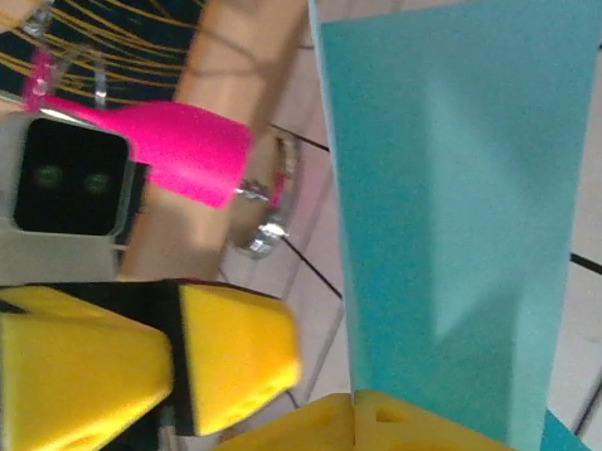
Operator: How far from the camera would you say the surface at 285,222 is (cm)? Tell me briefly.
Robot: Depth: 51.3 cm.
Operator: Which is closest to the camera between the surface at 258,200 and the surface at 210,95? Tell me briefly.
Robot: The surface at 258,200, it seems.
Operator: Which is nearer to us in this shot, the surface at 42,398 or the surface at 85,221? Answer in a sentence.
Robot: Pretty sure it's the surface at 42,398.
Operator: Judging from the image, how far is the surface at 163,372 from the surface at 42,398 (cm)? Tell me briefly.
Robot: 2.7 cm
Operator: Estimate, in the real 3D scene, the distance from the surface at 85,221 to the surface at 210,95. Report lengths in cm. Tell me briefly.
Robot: Estimated: 50.4 cm.
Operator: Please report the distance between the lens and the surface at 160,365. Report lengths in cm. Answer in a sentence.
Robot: I'd estimate 12.4 cm.
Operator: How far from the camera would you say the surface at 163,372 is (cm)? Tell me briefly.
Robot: Approximately 12.4 cm.
